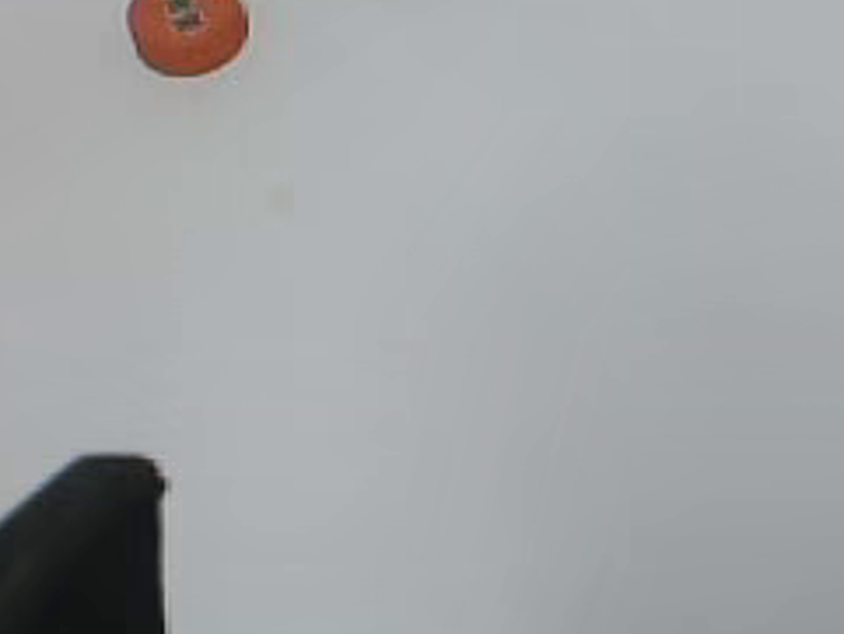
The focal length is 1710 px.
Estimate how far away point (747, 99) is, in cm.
45.9
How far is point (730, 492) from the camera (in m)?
0.392
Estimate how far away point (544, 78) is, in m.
0.464
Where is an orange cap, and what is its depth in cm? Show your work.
Pixel: (190, 22)
Edges: (131, 22), (246, 22)
Size in pixels = 246 - 131 = 115 px
Real size ≈ 3.0 cm
Distance = focal length · real size / size in pixels = 1710 · 3.0 / 115 = 44.6 cm
